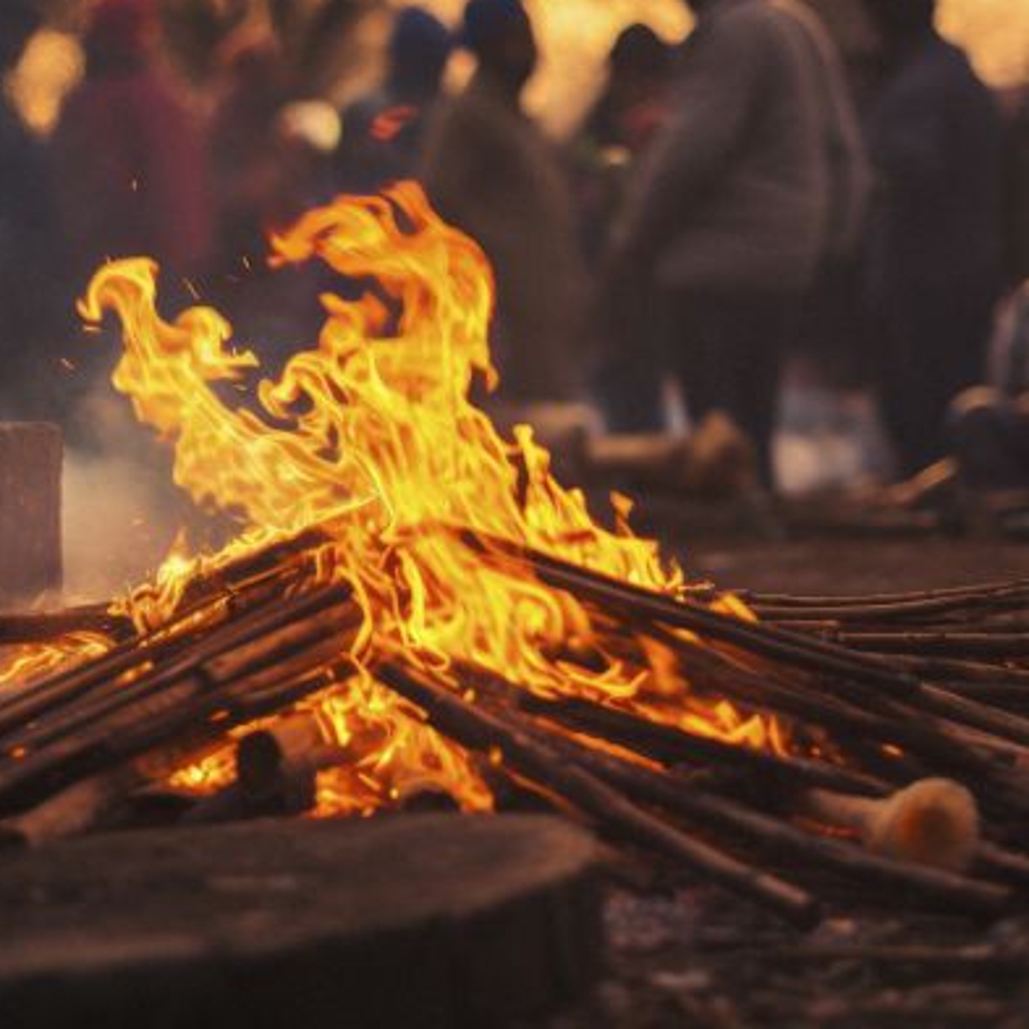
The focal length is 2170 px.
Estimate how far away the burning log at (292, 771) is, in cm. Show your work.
Edges: (233, 761), (338, 761)
True size ≈ 18.0 cm
Apparent size = 338 − 233 = 105 px
Distance from the camera = focal length × true size / apparent size = 2170 × 18.0 / 105 = 372.0 cm
